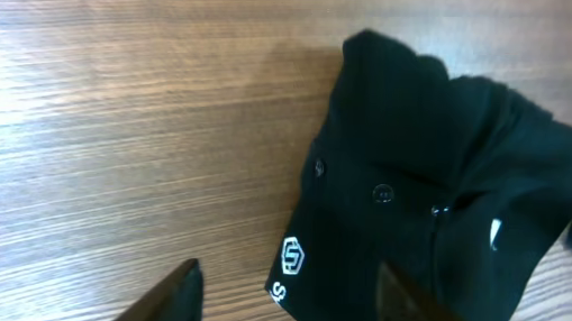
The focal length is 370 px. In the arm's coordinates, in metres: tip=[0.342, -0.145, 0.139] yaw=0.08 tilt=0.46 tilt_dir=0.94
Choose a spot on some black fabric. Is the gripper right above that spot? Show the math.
Black fabric: at (474, 156)
Where the gripper would land: (221, 172)
Error right in the picture ~ 0.135 m
Error up in the picture ~ 0.017 m
Picture right, in the arm's axes = (cos(yaw), sin(yaw)) = (cos(0.08), sin(0.08)) = (0.997, 0.080)
Picture up, in the arm's axes = (-sin(yaw), cos(yaw)) = (-0.080, 0.997)
Move = error right * picture right + error up * picture up = 0.135 * (0.997, 0.080) + 0.017 * (-0.080, 0.997) = (0.133, 0.028) m
Goal = tip + move = (0.342, -0.145) + (0.133, 0.028) = (0.475, -0.117) m
Length of the move = sqrt(0.133**2 + 0.028**2) = 0.136 m
Lined up (within 0.02 m)? 0.136 >= 0.02, so no
